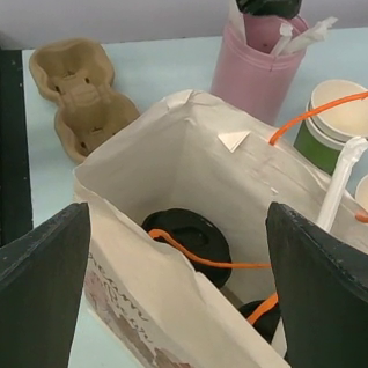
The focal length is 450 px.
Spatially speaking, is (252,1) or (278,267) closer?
(278,267)

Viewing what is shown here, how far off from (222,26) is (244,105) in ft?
0.932

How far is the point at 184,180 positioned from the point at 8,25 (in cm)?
48.0

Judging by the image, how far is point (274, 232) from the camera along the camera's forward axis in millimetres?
138

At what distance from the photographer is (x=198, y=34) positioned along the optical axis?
31.89 inches

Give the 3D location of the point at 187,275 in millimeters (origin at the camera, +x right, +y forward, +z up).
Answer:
(2, 252, -50)

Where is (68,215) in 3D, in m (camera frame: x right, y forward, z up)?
(-0.032, 0.128, -0.009)

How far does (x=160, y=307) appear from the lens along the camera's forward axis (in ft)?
0.907

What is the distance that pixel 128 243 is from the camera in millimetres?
274

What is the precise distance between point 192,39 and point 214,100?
1.500 ft

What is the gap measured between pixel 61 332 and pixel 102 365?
0.380 meters

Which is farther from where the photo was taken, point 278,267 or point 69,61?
point 69,61

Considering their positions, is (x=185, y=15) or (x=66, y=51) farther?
(x=185, y=15)

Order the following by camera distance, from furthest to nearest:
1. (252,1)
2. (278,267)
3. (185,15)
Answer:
(185,15), (252,1), (278,267)

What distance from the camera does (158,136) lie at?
1.076 feet

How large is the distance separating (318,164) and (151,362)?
0.325 metres

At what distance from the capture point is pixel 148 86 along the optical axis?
2.210 feet

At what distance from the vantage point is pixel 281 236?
12.9 cm

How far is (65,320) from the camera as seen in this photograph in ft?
0.397

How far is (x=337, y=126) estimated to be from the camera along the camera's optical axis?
53.8 cm

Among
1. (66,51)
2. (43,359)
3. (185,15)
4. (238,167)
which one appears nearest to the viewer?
(43,359)

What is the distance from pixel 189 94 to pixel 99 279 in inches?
6.23

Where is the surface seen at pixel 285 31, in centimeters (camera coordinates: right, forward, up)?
(13.2, 57.9, 19.8)
